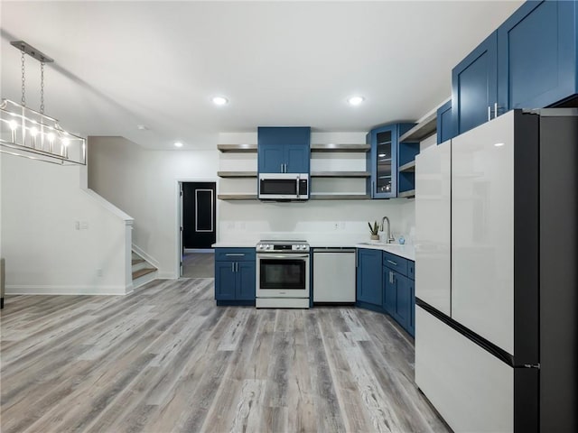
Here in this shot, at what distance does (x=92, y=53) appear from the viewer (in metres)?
2.24

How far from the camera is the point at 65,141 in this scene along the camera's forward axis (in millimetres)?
2855

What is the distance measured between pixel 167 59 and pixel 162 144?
331 centimetres

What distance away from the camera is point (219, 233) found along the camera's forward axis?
4.68m

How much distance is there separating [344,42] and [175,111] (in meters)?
2.34

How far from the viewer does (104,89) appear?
9.46 ft

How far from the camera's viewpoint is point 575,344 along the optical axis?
1184 mm

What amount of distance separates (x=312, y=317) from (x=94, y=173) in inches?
213

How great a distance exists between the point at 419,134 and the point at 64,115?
4.70 metres

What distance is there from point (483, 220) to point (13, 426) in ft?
9.89

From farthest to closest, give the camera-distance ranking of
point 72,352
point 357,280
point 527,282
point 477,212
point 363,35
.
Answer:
point 357,280
point 72,352
point 363,35
point 477,212
point 527,282

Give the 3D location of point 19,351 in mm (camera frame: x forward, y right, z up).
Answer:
(2682, -2607, -1306)

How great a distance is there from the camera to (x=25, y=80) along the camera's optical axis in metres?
2.76

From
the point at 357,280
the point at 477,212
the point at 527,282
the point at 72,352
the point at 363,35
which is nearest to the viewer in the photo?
the point at 527,282

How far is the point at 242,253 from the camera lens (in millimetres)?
4020

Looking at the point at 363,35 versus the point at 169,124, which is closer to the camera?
the point at 363,35

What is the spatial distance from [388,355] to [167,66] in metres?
3.31

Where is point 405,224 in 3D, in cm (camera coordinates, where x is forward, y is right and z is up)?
(427, 179, -12)

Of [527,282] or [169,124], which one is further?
[169,124]

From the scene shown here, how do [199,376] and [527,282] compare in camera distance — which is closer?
[527,282]

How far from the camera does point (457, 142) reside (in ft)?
5.25

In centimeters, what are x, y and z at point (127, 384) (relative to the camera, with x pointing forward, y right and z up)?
(216, -126, -131)

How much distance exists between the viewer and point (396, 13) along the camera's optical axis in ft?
5.77
